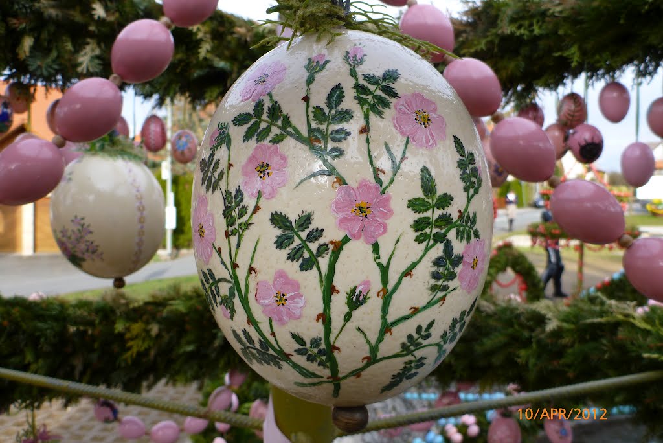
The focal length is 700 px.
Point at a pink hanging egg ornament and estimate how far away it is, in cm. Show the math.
Location: (587, 212)
Edges: (553, 191), (622, 233)
Size in pixels = √((622 − 553)² + (233 − 191)²) = 81 px
Real size ≈ 5.5 cm
Depth = focal length × real size / size in pixels = 700 × 5.5 / 81 = 47.5 cm
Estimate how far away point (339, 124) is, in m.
0.430
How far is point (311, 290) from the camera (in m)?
0.427
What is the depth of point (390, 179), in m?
0.427
